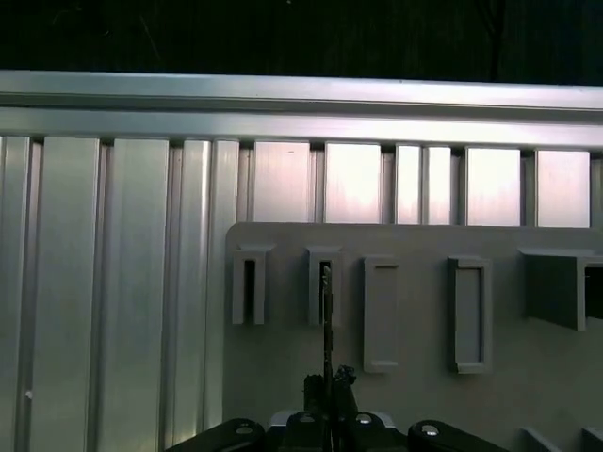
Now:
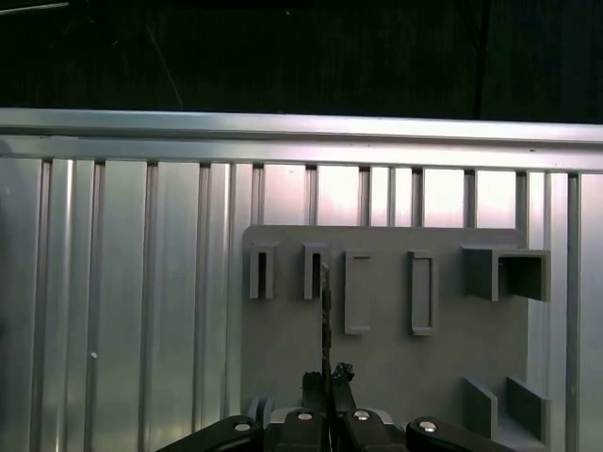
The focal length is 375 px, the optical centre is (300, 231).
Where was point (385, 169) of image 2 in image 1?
[416, 149]
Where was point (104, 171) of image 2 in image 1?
[42, 152]
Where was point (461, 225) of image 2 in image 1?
[517, 223]
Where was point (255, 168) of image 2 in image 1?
[243, 147]
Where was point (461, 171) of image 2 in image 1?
[516, 152]
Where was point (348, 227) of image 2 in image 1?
[366, 225]
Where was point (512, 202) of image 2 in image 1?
[585, 193]
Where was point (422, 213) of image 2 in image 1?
[465, 207]
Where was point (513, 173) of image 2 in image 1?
[586, 154]
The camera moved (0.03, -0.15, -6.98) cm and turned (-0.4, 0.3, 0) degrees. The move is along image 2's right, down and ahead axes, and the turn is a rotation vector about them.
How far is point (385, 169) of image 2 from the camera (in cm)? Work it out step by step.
Match in image 1: (416, 149)
Lens distortion: small
Corrected for the turn = (416, 149) rotated by (0.4, -0.3, 0) degrees = (414, 146)
Shift in x = 414 - 385 = 29 px
Pixels from centre = 414 - 300 = 114 px
Depth = (focal length * move right - pixels from centre * move ahead) / shift = (375 * 0.03 - 114 * (-6.98)) / 29 = (11.25 - (-795.72)) / 29 = 806.97 / 29 = 27.8 cm
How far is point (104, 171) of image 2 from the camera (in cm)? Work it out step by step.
Match in image 1: (42, 152)
Lens distortion: small
Corrected for the turn = (42, 152) rotated by (0.4, -0.3, 0) degrees = (39, 149)
Shift in x = 39 - 104 = -65 px
Pixels from centre = 39 - 300 = -261 px
Depth = (focal length * move right - pixels from centre * move ahead) / shift = (375 * 0.03 - (-261) * (-6.98)) / (-65) = (11.25 - 1821.78) / (-65) = -1810.53 / (-65) = 27.9 cm
